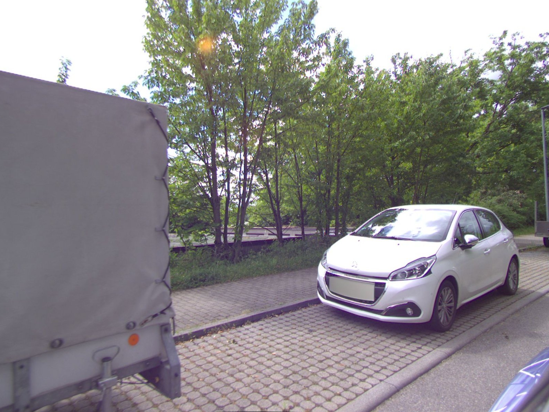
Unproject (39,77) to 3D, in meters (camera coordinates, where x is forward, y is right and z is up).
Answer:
(1.59, -1.14, 0.60)

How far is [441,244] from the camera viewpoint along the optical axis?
4294 millimetres

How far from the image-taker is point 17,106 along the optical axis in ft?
5.00

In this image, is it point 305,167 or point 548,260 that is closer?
point 548,260

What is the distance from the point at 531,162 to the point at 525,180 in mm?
18869

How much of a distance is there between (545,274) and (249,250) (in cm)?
746

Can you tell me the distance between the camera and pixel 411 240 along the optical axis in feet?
14.6

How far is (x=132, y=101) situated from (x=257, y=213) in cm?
931

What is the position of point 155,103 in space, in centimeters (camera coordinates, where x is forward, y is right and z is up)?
(203, -73, 60)

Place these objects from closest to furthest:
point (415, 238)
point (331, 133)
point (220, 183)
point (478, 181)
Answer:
point (415, 238) < point (220, 183) < point (331, 133) < point (478, 181)

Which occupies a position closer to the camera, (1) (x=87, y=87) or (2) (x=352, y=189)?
(1) (x=87, y=87)

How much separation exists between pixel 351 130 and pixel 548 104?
13359 millimetres

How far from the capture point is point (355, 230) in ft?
18.1

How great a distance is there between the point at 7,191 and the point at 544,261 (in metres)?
11.0

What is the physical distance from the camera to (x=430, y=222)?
6.85 m

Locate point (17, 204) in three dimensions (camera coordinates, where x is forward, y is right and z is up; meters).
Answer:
(1.51, -1.18, 0.01)

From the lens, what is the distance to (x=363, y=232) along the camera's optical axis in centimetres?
549

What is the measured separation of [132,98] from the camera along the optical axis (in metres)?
1.94

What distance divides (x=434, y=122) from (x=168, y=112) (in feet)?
41.3

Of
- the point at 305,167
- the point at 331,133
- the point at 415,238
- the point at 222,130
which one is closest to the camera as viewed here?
the point at 415,238

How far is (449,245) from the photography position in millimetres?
4319

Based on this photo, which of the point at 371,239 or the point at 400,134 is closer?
the point at 371,239

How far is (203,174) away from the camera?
9.65 m
